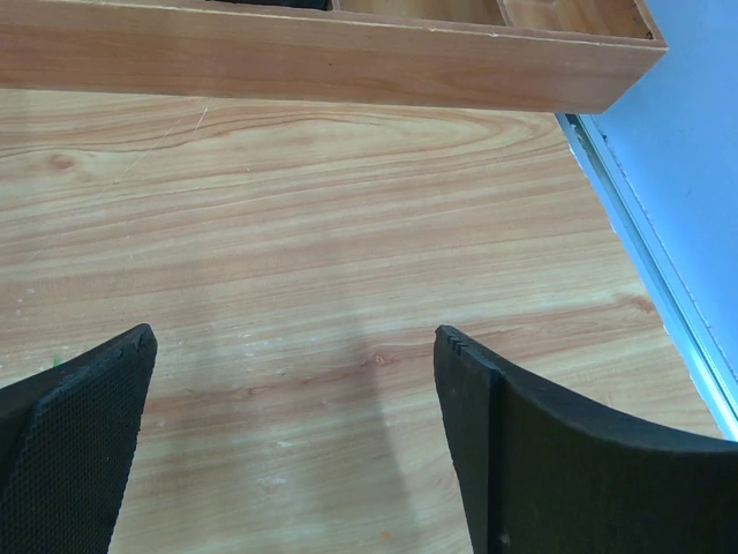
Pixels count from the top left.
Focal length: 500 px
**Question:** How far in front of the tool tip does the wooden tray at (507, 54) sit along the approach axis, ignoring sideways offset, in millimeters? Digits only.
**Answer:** 155

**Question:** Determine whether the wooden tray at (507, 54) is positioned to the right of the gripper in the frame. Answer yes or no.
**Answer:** yes

